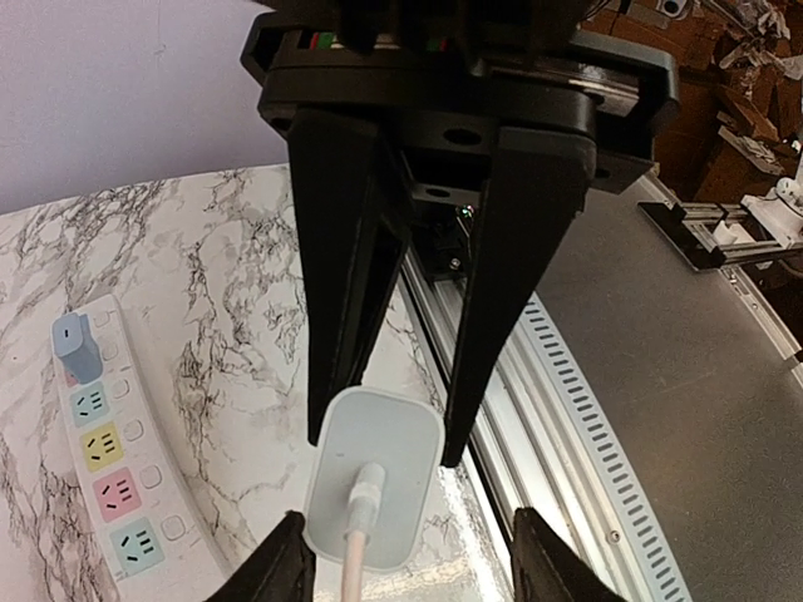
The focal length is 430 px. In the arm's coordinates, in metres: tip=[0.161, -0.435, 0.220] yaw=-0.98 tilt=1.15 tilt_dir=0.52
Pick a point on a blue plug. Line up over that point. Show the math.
Blue plug: pixel (77, 350)
Going straight down, the gripper lands at: (413, 530)
Error right in the image: about -0.239 m
Error up in the image: about 0.127 m
Image right, in the arm's axes = (cos(yaw), sin(yaw)) = (cos(-0.98), sin(-0.98)) = (0.557, -0.830)
Image up, in the arm's axes = (-sin(yaw), cos(yaw)) = (0.830, 0.557)
Move = error right * image right + error up * image up = -0.239 * (0.557, -0.830) + 0.127 * (0.830, 0.557) = (-0.028, 0.269) m
Target = tip + move = (0.161, -0.435) + (-0.028, 0.269) = (0.133, -0.166) m
Distance to move = sqrt((-0.028)^2 + 0.269^2) = 0.270 m
Already lined up (within 0.02 m)? 0.270 >= 0.02, so no
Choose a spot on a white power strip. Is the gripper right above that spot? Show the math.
White power strip: pixel (154, 539)
Going straight down, the gripper lands at: (413, 530)
Error right in the image: about -0.149 m
Error up in the image: about 0.010 m (measured parallel to the ground, though from here the point appears below the landing spot)
Image right, in the arm's axes = (cos(yaw), sin(yaw)) = (cos(-0.98), sin(-0.98)) = (0.557, -0.830)
Image up, in the arm's axes = (-sin(yaw), cos(yaw)) = (0.830, 0.557)
Move = error right * image right + error up * image up = -0.149 * (0.557, -0.830) + 0.010 * (0.830, 0.557) = (-0.075, 0.129) m
Target = tip + move = (0.161, -0.435) + (-0.075, 0.129) = (0.086, -0.306) m
Distance to move = sqrt((-0.075)^2 + 0.129^2) = 0.149 m
Lined up (within 0.02 m)? 0.149 >= 0.02, so no
